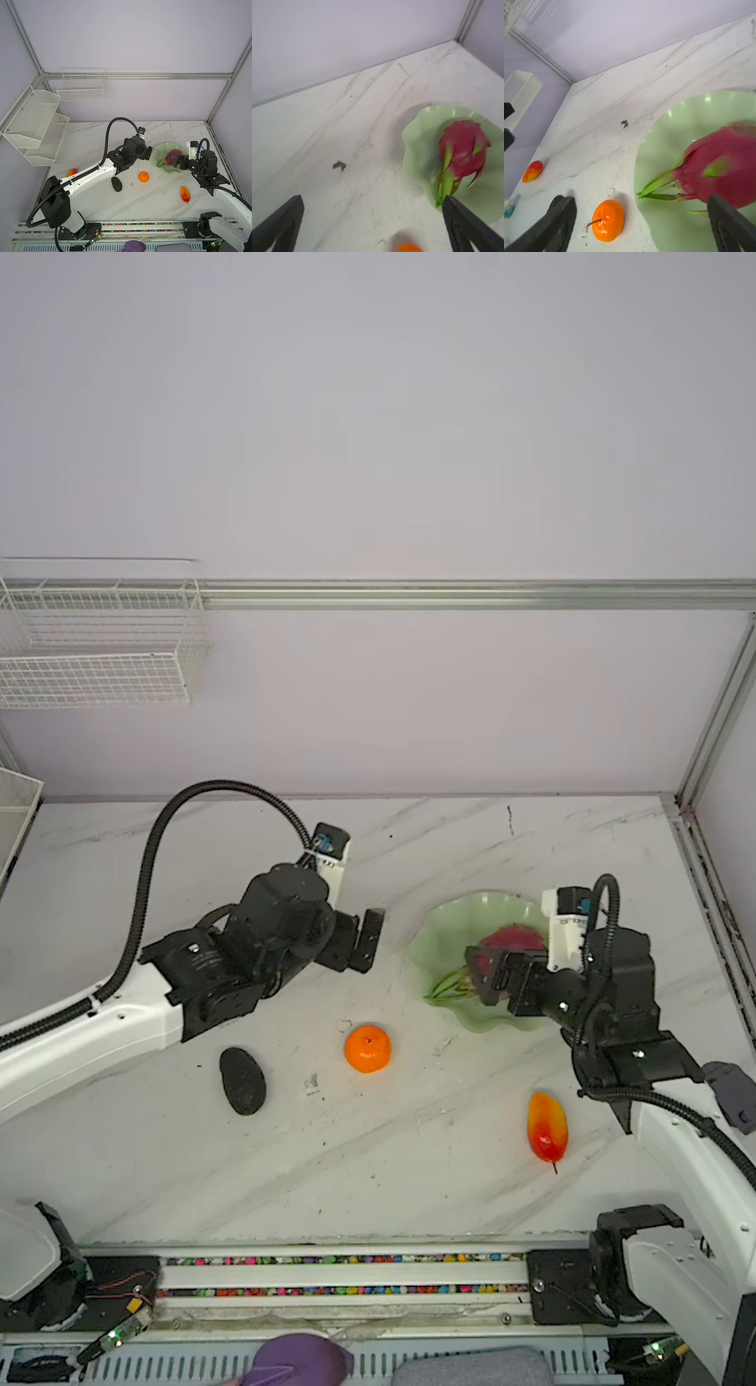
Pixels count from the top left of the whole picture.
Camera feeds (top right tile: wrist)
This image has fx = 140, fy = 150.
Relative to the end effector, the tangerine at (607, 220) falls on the left.
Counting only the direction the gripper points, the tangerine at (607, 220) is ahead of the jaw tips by 8.9 centimetres.
